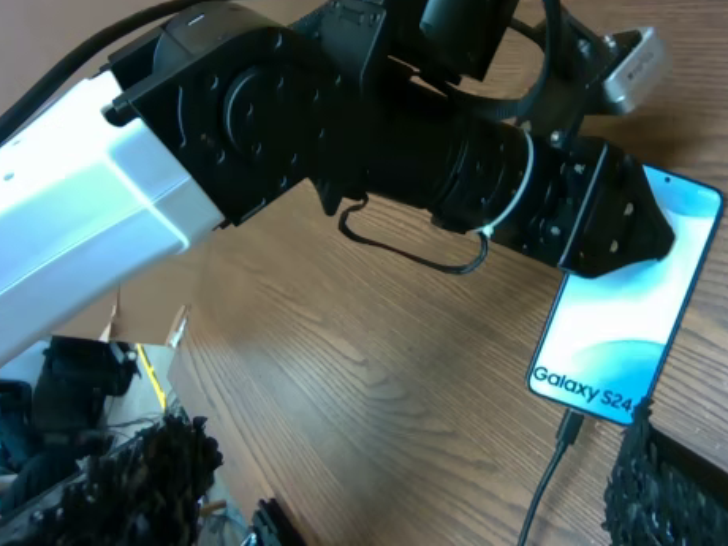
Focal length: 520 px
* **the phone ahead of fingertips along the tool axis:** 22 centimetres.
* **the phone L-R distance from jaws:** Right: 13 centimetres.
